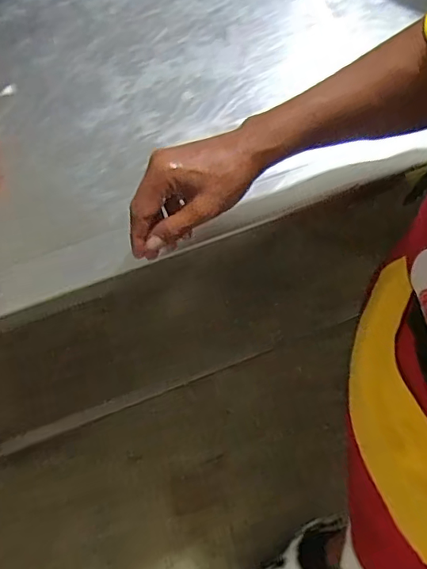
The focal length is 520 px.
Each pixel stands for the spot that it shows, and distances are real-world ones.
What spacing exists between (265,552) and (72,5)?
3.671ft

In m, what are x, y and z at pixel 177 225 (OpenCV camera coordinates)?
(-0.030, -0.051, 0.441)

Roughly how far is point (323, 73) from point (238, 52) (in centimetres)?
11.1

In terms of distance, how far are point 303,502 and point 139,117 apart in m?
0.946

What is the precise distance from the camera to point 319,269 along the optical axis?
1124 mm

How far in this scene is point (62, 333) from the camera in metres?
0.994

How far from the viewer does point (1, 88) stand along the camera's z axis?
0.639 m

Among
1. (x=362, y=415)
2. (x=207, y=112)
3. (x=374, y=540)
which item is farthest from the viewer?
(x=374, y=540)

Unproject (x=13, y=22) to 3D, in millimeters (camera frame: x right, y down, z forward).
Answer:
(-271, -353, 676)

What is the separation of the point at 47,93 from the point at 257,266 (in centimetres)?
57.8

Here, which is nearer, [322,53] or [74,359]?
[322,53]

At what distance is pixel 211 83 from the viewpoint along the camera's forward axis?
1.976ft

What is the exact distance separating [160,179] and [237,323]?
0.735 metres

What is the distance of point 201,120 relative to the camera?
59.4 cm

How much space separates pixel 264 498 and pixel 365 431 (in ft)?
2.537

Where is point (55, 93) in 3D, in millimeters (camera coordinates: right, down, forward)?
(-194, -235, 626)

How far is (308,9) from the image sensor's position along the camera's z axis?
2.056 feet

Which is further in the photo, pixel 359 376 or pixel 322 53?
pixel 322 53

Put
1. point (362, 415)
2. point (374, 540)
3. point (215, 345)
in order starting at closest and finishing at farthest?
point (362, 415) < point (374, 540) < point (215, 345)

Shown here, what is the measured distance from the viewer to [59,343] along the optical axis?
1001 millimetres

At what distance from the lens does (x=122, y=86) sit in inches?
24.19

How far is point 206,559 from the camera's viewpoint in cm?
118.6
